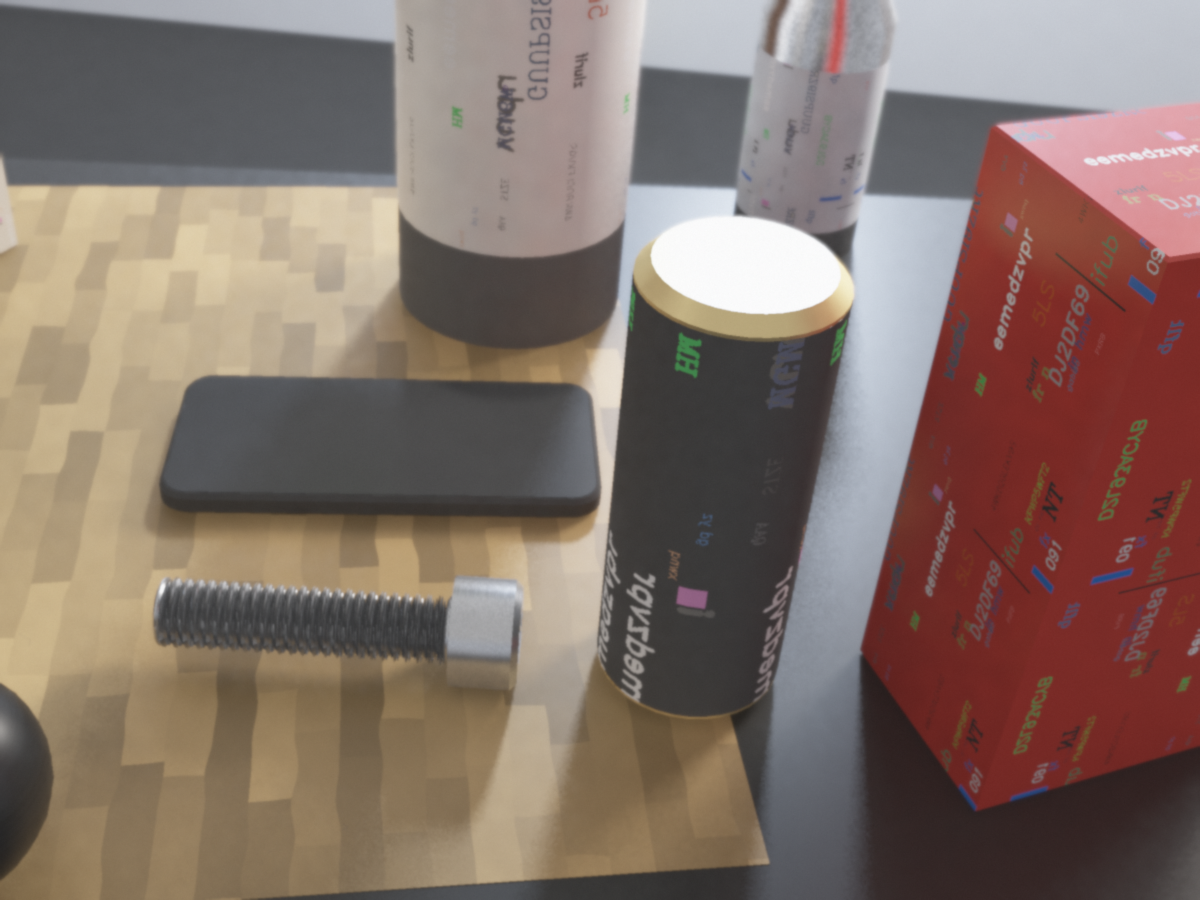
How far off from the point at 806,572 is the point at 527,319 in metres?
0.15

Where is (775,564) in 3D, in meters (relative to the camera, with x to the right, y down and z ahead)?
(0.045, 0.030, 0.376)

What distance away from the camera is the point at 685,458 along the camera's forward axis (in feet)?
1.15

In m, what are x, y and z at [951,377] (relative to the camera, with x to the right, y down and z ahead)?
(0.088, -0.018, 0.366)

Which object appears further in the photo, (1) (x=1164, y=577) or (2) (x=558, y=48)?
(2) (x=558, y=48)

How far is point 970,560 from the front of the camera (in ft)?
1.22

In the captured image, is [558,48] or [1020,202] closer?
[1020,202]

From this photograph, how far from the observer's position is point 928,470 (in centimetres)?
38.3

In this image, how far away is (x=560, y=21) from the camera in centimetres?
47.7

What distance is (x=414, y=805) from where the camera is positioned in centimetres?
37.9

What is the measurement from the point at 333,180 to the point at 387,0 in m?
2.38

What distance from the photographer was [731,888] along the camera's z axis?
14.40 inches

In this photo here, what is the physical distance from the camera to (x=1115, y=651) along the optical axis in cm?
36.8

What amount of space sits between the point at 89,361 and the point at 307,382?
0.08 metres

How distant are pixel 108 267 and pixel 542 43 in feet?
0.69

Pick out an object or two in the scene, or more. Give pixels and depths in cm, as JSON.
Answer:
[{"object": "can", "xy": [716, 459], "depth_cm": 34.9}]

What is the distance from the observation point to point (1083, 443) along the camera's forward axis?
12.66 inches

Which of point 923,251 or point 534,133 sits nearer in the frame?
point 534,133
